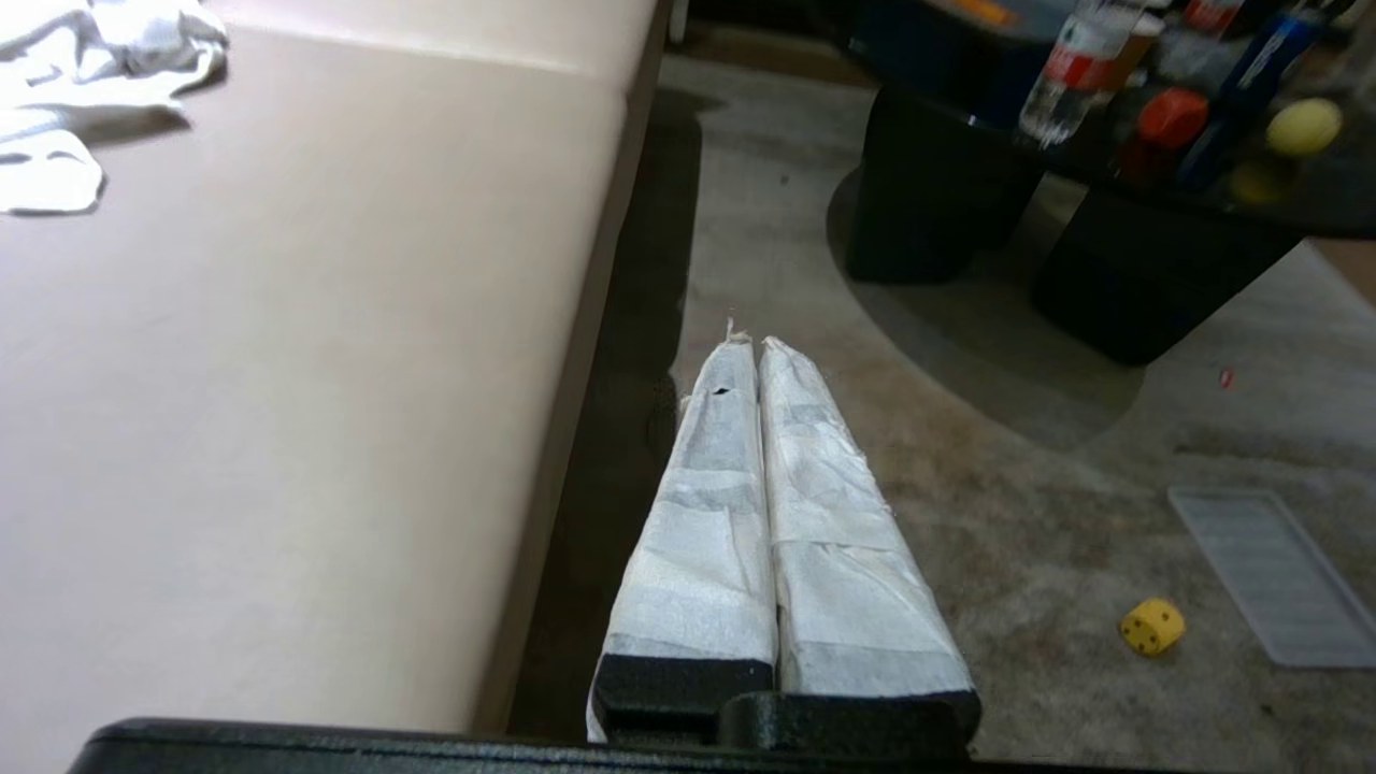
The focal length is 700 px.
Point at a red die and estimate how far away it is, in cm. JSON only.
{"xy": [1172, 115], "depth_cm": 81.6}
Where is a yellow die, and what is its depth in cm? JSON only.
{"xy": [1150, 626], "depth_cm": 83.1}
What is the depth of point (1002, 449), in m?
1.06
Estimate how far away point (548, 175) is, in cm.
59.9
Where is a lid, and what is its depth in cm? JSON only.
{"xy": [1262, 570], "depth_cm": 97.1}
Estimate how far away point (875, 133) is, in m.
1.10
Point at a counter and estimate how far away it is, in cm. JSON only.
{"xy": [1323, 203], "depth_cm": 79.5}
